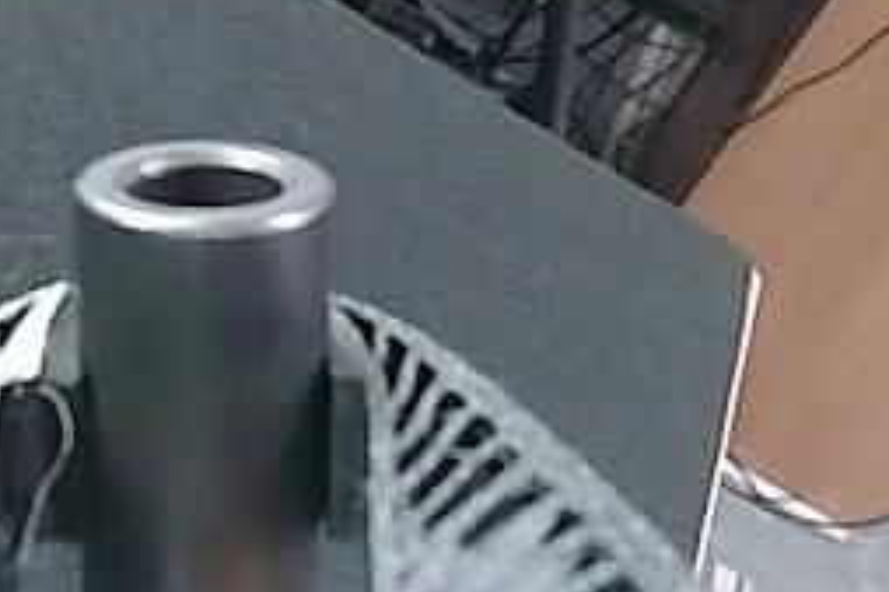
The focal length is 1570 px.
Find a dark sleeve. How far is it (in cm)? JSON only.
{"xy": [197, 397], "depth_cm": 11.6}
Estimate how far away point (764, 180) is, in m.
1.29
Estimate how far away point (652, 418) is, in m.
0.38
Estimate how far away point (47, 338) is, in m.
0.12
